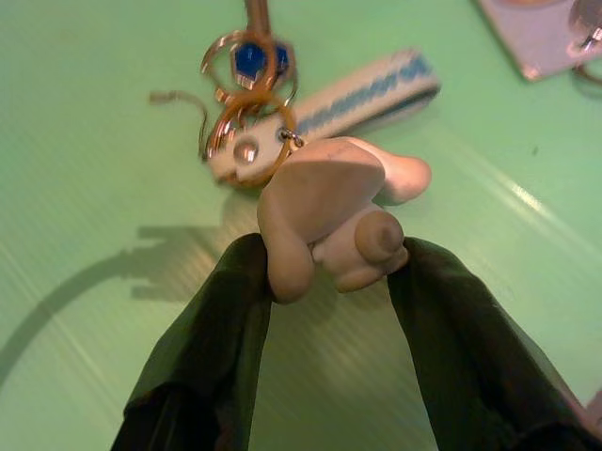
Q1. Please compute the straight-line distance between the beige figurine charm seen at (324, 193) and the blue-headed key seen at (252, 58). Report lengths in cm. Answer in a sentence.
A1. The distance from the beige figurine charm seen at (324, 193) to the blue-headed key seen at (252, 58) is 6.1 centimetres.

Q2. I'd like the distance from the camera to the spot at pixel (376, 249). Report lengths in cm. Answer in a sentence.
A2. As far as I can tell, the spot at pixel (376, 249) is 8.4 centimetres from the camera.

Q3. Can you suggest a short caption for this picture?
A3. Gripper grasping a keychain figurine

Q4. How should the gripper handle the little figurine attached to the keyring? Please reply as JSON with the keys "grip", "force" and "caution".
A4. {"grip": "hold it by the body between both fingers", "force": "gentle", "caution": "lift slowly, since the rings and strap may drag along or snag"}

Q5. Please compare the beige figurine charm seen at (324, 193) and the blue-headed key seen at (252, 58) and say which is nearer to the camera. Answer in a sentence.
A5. Between the beige figurine charm seen at (324, 193) and the blue-headed key seen at (252, 58), the one closer to the camera is the beige figurine charm.

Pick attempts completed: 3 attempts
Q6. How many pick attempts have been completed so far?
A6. 3 attempts

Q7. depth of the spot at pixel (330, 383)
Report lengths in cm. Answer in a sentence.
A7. In this image, the depth of the spot at pixel (330, 383) is roughly 10.8 centimetres.

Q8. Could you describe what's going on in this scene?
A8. Two dark gripper fingers are closed around a small beige figurine on a keychain. The keychain also has metal rings, a pale strap with a blue pattern and something with a blue head, all on a light green surface. Part of another pale item with metal hardware shows at the upper right.

